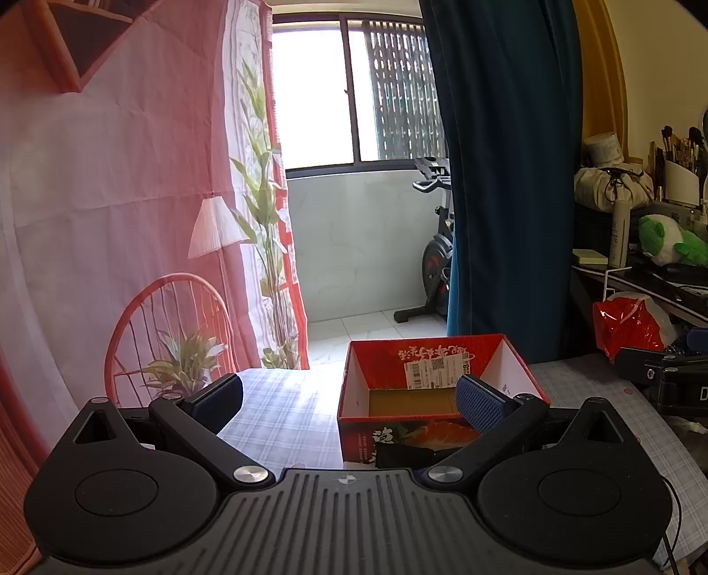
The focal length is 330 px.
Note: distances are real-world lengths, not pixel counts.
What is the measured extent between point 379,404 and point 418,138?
2198 millimetres

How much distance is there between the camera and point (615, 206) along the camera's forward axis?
538 mm

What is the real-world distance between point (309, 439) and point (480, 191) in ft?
1.91

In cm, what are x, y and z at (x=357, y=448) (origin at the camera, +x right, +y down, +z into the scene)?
(1.3, 21.2, 43.6)

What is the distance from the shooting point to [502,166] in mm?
577

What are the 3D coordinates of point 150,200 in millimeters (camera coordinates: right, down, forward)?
(-344, -171, 482)

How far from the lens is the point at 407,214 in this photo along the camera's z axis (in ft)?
7.27

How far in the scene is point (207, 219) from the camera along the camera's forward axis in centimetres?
66.4

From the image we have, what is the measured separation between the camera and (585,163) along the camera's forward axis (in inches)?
27.47

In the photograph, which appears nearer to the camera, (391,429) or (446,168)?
(391,429)

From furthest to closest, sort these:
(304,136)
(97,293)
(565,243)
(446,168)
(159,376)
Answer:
1. (304,136)
2. (446,168)
3. (565,243)
4. (159,376)
5. (97,293)

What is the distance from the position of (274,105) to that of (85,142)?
82.1 cm

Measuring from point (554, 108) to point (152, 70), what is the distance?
77.5 cm

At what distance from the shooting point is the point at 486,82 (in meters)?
0.52

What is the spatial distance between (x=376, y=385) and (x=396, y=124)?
2122mm

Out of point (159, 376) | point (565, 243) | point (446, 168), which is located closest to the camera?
point (159, 376)

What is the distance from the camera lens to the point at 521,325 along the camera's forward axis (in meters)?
0.69

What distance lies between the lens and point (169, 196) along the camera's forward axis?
21.00 inches

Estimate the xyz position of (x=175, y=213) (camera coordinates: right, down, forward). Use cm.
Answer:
(-33.0, -16.3, 55.6)

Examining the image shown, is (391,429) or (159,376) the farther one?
(159,376)

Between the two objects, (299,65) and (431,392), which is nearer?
(431,392)

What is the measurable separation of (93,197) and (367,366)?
566 mm

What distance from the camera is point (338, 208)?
83.63 inches
